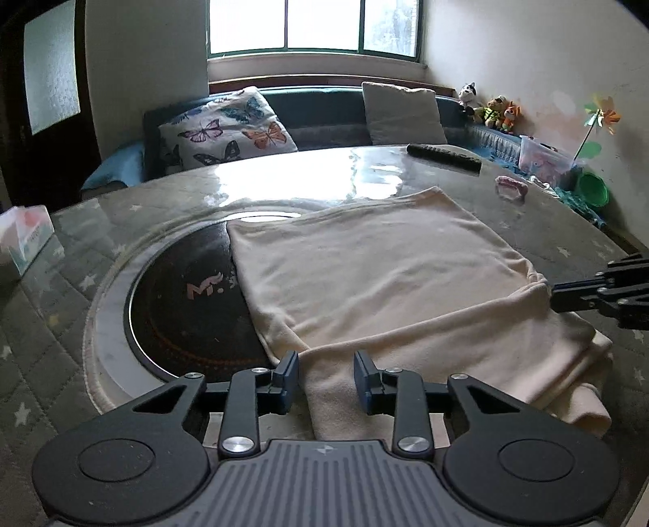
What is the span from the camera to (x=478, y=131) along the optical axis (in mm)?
1899

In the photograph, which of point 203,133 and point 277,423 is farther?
point 203,133

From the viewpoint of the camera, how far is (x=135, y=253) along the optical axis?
29.5 centimetres

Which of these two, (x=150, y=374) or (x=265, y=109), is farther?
(x=265, y=109)

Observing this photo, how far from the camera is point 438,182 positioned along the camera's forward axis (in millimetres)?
465

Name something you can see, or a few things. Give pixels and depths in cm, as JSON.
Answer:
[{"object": "dark round hob", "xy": [191, 300], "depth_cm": 24.5}]

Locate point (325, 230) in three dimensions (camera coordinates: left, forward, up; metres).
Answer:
(0.002, 0.323, 0.060)

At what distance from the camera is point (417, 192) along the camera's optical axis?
0.423 m

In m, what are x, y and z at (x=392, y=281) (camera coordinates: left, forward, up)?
(-0.057, 0.257, 0.003)

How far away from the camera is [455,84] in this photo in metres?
2.104

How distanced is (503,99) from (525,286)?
234.6 cm

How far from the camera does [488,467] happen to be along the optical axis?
47mm

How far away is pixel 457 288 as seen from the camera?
250mm

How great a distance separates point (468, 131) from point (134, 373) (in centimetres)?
255.8

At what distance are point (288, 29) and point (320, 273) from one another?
2.739 m

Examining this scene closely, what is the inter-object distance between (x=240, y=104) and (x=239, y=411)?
1.687 m

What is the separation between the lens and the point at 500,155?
177.6cm
